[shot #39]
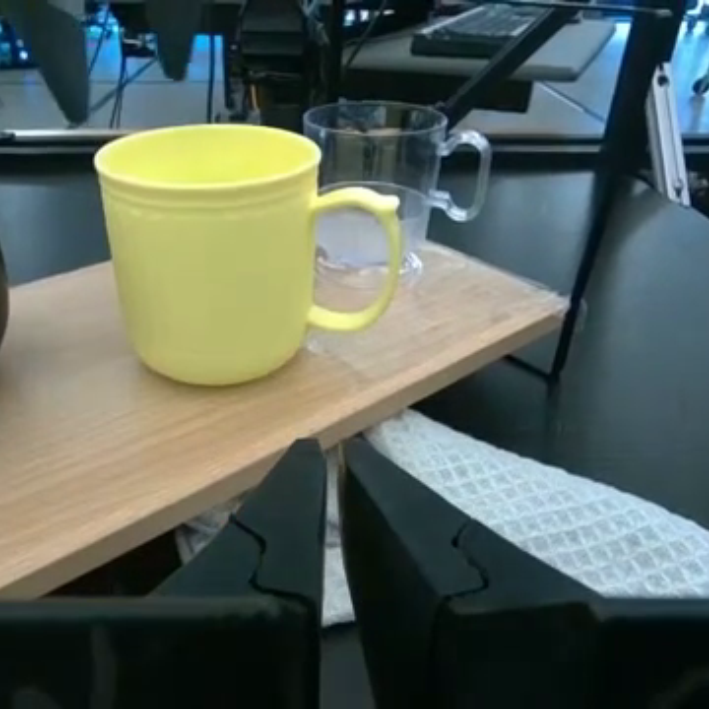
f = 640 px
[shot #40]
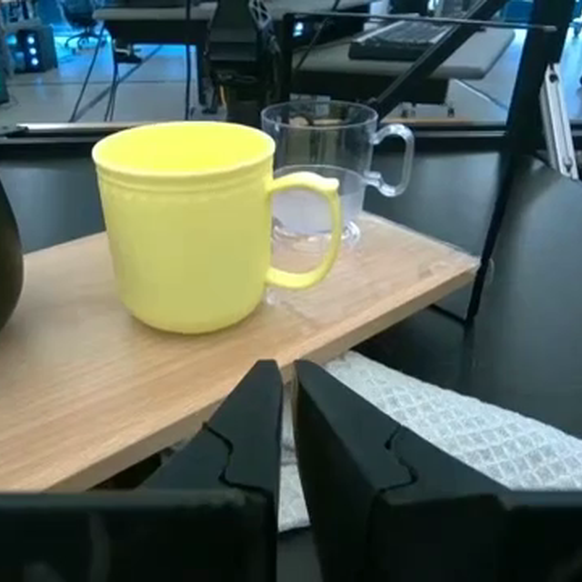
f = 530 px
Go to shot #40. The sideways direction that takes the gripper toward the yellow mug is left.
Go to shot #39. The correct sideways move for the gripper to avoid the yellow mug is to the right.
